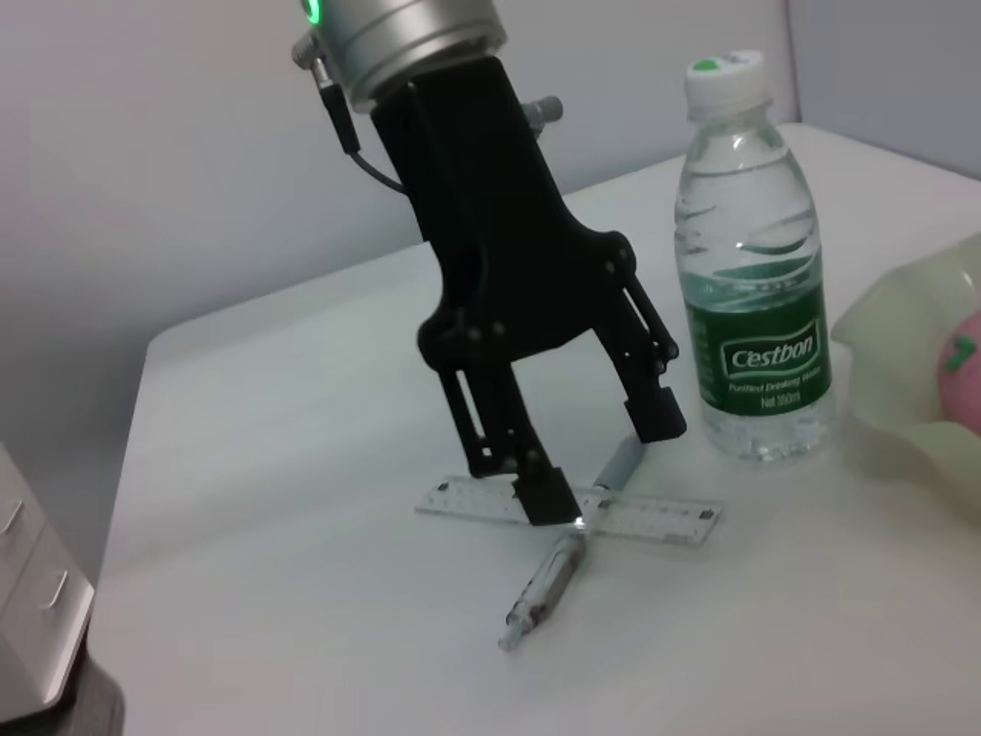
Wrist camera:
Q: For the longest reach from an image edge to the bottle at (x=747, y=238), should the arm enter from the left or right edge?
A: left
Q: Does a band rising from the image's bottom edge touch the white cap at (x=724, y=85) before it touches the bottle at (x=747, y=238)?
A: no
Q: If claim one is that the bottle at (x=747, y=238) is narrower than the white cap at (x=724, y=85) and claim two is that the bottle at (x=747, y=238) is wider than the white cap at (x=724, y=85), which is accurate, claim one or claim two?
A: claim two
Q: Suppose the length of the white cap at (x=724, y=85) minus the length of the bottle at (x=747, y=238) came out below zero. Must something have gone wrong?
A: no
